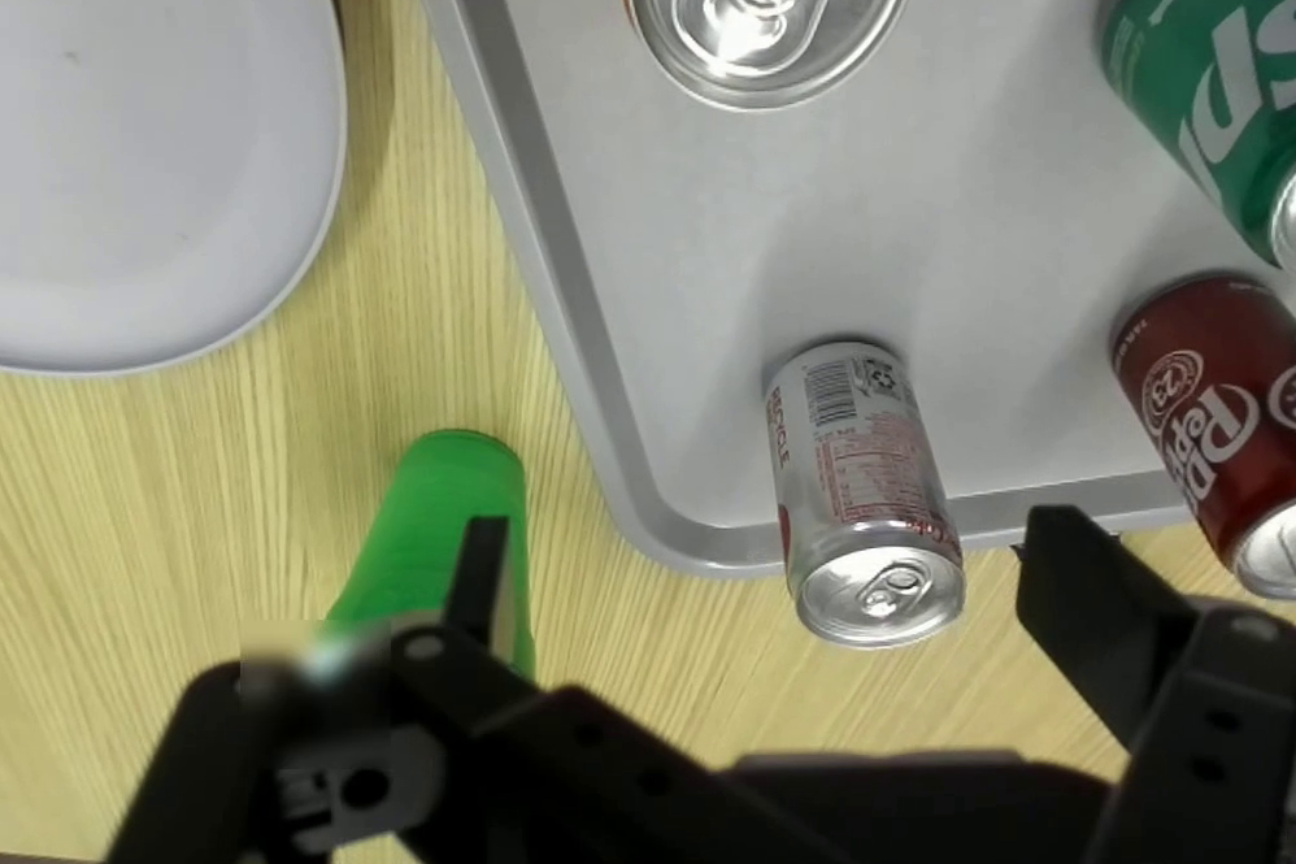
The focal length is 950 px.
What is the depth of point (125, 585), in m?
0.495
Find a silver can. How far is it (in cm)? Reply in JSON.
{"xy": [873, 467], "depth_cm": 31.1}
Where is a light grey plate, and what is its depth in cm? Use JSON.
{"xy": [34, 155], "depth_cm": 32.3}
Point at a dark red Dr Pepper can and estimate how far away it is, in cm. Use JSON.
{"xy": [1243, 413], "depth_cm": 29.3}
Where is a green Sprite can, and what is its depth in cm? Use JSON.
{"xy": [1257, 103], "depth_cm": 21.2}
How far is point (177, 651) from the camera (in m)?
0.535
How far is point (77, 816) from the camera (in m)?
0.689
